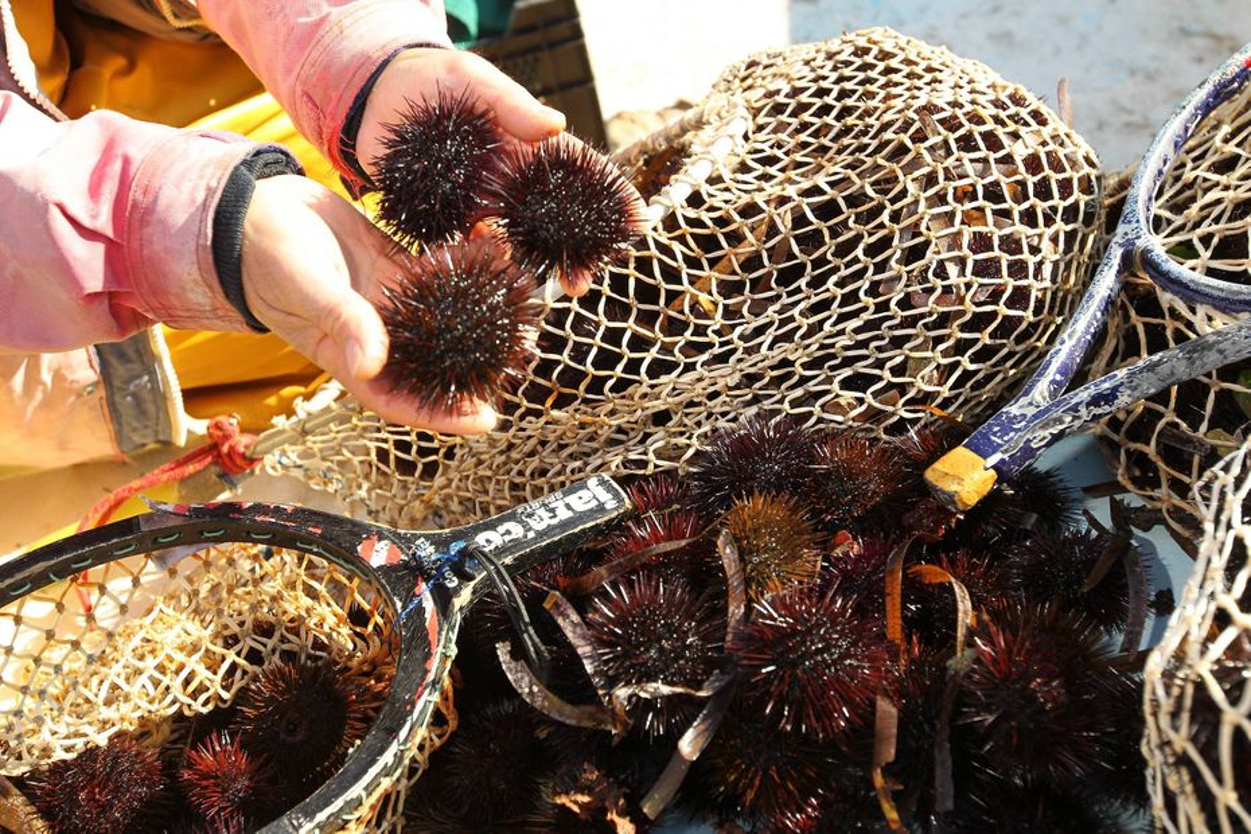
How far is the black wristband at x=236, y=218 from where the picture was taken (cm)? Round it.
64 centimetres.
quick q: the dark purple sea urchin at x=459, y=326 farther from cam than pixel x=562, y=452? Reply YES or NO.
NO.
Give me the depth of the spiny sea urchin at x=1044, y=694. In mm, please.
553 millimetres.
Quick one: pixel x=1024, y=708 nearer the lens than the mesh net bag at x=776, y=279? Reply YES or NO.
YES.
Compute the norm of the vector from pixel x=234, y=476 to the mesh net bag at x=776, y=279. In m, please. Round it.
0.36 metres.
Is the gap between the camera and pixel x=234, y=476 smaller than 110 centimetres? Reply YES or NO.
YES.
